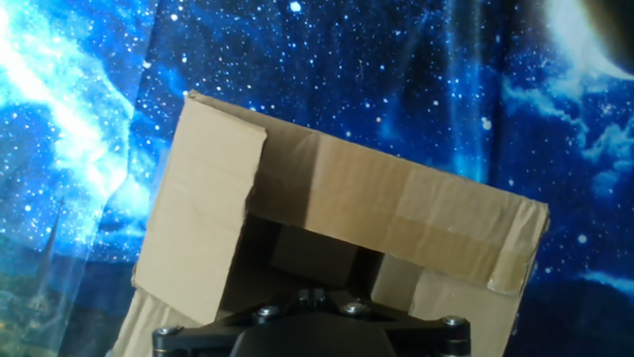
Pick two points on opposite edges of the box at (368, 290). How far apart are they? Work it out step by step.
Physical span ≈ 21.0 cm
Edges: (149, 222), (508, 334)
Span in pixels = √((508 - 149)² + (334 - 222)²) = 376 px
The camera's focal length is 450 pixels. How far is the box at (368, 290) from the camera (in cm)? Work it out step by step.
Depth = focal length × physical span / span in pixels = 450 × 21.0 / 376 = 25.1 cm
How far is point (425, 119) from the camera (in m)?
0.382
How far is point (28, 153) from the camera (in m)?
0.370
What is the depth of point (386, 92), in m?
0.379
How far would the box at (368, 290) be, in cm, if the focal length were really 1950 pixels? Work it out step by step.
Depth = focal length × physical span / span in pixels = 1950 × 21.0 / 376 = 108.9 cm
